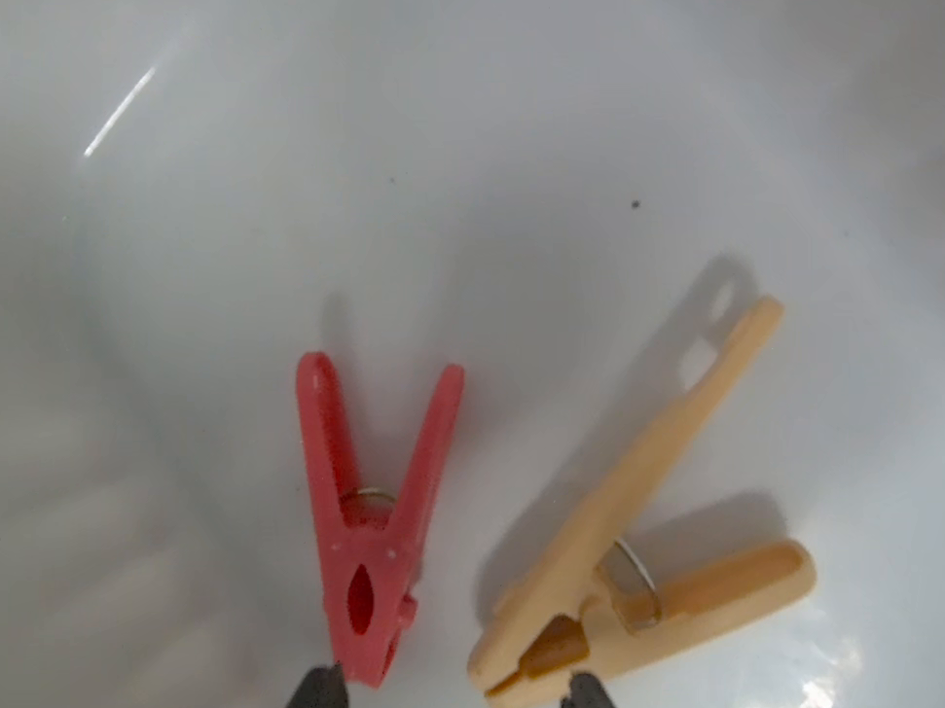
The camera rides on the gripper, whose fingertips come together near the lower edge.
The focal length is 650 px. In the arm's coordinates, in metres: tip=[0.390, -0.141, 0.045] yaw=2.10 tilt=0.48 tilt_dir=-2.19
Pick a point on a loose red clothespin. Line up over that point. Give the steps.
Loose red clothespin: at (373, 528)
Spot straight below the gripper: (499, 637)
Gap right in the image ~ -0.023 m
Gap up in the image ~ 0.016 m
Image right, in the arm's axes = (cos(yaw), sin(yaw)) = (cos(2.10), sin(2.10)) = (-0.505, 0.863)
Image up, in the arm's axes = (-sin(yaw), cos(yaw)) = (-0.863, -0.505)
Move = gap right * image right + gap up * image up = -0.023 * (-0.505, 0.863) + 0.016 * (-0.863, -0.505) = (-0.002, -0.028) m
Goal = tip + move = (0.390, -0.141) + (-0.002, -0.028) = (0.388, -0.169) m
Length of the move = sqrt((-0.002)**2 + (-0.028)**2) = 0.028 m
Already lined up (within 0.02 m)? 0.028 >= 0.02, so no
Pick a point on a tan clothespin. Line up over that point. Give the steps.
Tan clothespin: at (593, 535)
Spot straight below the gripper: (499, 637)
Gap right in the image ~ 0.016 m
Gap up in the image ~ 0.017 m
Image right, in the arm's axes = (cos(yaw), sin(yaw)) = (cos(2.10), sin(2.10)) = (-0.505, 0.863)
Image up, in the arm's axes = (-sin(yaw), cos(yaw)) = (-0.863, -0.505)
Move = gap right * image right + gap up * image up = 0.016 * (-0.505, 0.863) + 0.017 * (-0.863, -0.505) = (-0.023, 0.005) m
Goal = tip + move = (0.390, -0.141) + (-0.023, 0.005) = (0.367, -0.136) m
Length of the move = sqrt((-0.023)**2 + 0.005**2) = 0.024 m
Already lined up (within 0.02 m)? 0.024 >= 0.02, so no
